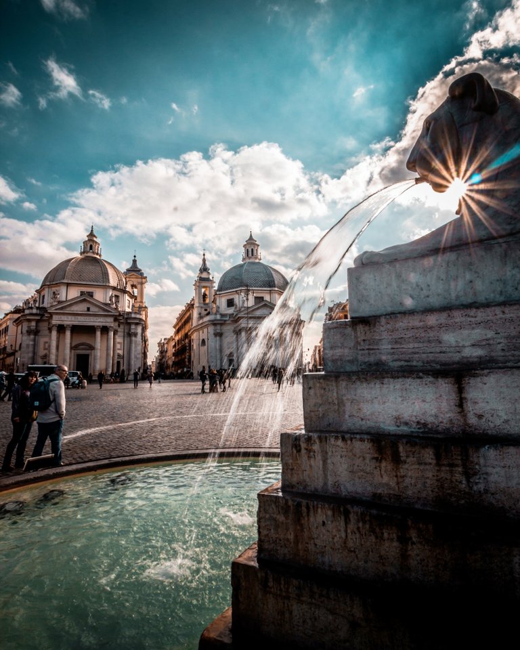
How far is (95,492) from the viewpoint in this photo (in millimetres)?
4973

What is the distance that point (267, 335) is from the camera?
5.02 metres

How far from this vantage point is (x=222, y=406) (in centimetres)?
1617

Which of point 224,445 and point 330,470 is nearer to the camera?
point 330,470

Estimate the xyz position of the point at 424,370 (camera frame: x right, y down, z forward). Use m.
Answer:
(0.98, 0.27, 2.17)

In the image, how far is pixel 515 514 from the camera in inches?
66.3

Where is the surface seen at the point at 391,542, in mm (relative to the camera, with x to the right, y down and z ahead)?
(649, 1078, 1789)

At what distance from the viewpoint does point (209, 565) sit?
3.10 metres

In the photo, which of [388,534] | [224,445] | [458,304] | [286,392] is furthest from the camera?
[286,392]

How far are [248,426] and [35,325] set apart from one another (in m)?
55.1

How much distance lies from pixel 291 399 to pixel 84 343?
145 ft

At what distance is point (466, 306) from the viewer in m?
2.15

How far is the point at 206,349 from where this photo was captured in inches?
2576

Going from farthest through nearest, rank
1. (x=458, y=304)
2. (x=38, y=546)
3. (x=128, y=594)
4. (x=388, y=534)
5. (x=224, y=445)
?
(x=224, y=445) → (x=38, y=546) → (x=128, y=594) → (x=458, y=304) → (x=388, y=534)

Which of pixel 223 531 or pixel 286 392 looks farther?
pixel 286 392

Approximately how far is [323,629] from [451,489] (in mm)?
953

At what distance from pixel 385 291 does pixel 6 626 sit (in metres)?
3.39

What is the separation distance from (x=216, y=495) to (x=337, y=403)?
10.6 ft

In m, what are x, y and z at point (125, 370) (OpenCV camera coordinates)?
(-21.46, 7.19, 57.72)

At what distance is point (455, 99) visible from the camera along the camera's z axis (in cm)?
259

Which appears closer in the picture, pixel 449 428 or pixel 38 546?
pixel 449 428

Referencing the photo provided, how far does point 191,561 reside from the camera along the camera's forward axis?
3158 mm

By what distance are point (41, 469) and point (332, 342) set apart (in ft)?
18.4
